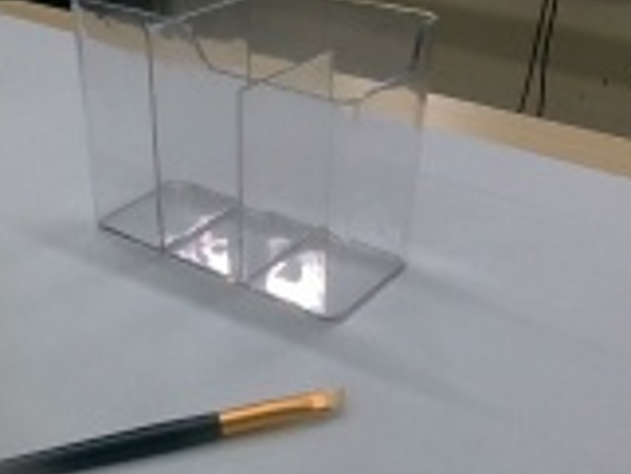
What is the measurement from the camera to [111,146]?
34.0 cm

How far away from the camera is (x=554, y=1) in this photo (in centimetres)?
150.4

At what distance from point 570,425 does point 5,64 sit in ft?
1.437

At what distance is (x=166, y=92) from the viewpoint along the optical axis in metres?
0.309

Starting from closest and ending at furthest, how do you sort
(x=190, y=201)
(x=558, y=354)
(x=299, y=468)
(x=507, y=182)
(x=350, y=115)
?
(x=299, y=468), (x=350, y=115), (x=558, y=354), (x=190, y=201), (x=507, y=182)

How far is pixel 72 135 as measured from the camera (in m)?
0.457

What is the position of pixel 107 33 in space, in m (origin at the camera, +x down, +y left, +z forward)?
(-0.076, 0.078, 0.315)

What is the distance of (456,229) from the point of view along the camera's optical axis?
1.243ft

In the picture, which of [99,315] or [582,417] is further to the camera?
[99,315]

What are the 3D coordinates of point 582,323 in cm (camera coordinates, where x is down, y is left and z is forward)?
(3.2, -9.7, 32.1)

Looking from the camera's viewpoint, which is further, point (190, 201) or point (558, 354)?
point (190, 201)

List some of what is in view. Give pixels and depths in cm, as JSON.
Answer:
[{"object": "holder", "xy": [252, 139], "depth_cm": 29.4}]

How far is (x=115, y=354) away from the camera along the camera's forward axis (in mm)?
290

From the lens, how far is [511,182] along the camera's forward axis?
16.63 inches

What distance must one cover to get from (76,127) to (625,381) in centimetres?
31.1

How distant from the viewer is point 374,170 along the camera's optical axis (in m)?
0.299

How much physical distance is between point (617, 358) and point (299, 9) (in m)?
0.173

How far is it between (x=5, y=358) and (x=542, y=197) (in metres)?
0.253
